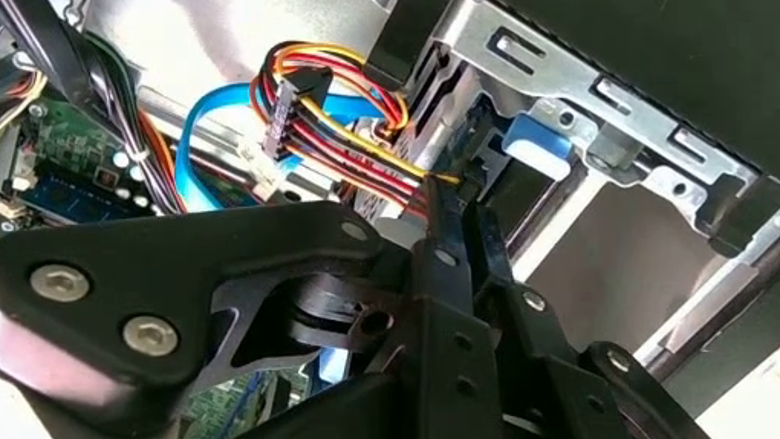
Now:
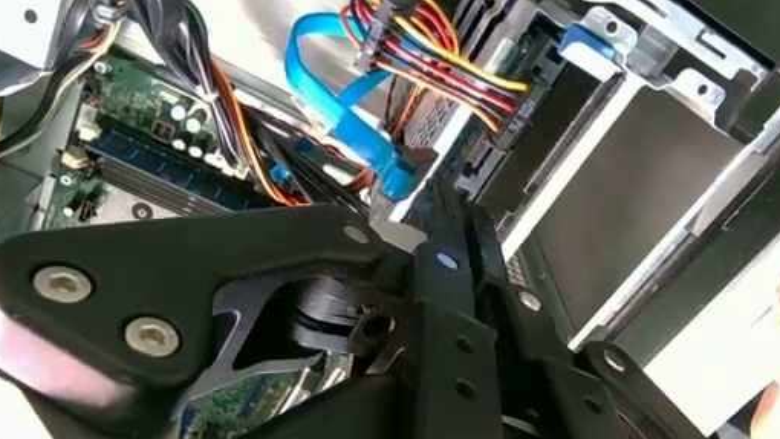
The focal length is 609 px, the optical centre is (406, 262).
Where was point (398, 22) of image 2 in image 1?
[305, 105]
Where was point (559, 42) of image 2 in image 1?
[504, 131]
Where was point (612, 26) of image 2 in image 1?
[566, 118]
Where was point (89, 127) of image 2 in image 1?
[24, 176]
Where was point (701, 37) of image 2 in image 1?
[673, 137]
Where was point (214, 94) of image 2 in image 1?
[144, 152]
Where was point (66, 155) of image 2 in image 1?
[1, 204]
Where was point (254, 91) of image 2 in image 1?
[207, 136]
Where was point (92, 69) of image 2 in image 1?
[27, 113]
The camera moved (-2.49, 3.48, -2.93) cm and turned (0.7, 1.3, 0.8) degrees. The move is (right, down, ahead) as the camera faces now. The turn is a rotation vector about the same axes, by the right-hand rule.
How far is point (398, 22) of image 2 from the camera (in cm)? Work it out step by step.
In image 1: (305, 105)
Lens distortion: small
With the camera's turn undone = (305, 105) rotated by (-0.7, -1.3, -0.8) degrees = (289, 114)
Shift in x = 289 - 398 = -109 px
Pixels from centre = 289 - 406 = -117 px
Depth = (focal length * move right - pixels from centre * move ahead) / shift = (609 * (-2.49) - (-117) * (-2.93)) / (-109) = (-1516.41 - 342.81) / (-109) = -1859.22 / (-109) = 17.1 cm
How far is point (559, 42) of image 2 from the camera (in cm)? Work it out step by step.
In image 1: (504, 131)
Lens distortion: small
With the camera's turn undone = (504, 131) rotated by (-0.7, -1.3, -0.8) degrees = (488, 138)
Shift in y = 138 - 42 = 96 px
Pixels from centre = 138 - 262 = -124 px
Depth = (focal length * move down - pixels from centre * move ahead) / shift = (609 * 3.48 - (-124) * (-2.93)) / 96 = (2119.32 - 363.32) / 96 = 1756 / 96 = 18.3 cm
